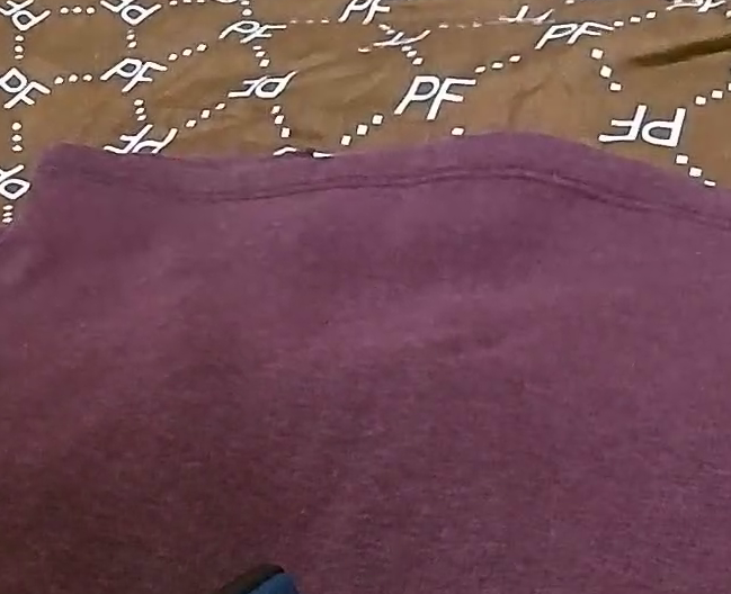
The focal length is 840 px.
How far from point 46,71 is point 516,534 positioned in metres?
0.424

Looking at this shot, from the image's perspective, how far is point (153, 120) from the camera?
1.478 ft

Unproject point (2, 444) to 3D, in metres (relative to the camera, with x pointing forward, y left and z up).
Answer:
(0.212, 0.101, -0.037)

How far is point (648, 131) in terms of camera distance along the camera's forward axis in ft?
1.117

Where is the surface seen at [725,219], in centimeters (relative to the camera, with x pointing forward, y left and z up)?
(26.4, -12.0, 2.8)

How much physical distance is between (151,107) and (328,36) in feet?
0.354

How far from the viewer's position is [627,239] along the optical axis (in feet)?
0.861

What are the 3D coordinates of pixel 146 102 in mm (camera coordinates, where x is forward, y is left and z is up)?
(464, 128, 111)

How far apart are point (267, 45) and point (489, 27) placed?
0.132 meters

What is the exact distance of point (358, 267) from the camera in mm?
276

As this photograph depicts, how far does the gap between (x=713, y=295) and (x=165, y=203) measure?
0.218 meters

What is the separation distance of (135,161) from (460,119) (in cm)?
14.7

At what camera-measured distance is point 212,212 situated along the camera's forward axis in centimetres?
32.6

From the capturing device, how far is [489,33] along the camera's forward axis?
41.8 cm

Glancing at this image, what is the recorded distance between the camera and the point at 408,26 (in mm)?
463

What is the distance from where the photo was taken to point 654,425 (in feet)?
0.618

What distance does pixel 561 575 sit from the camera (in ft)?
0.519

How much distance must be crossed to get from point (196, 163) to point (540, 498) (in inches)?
9.44
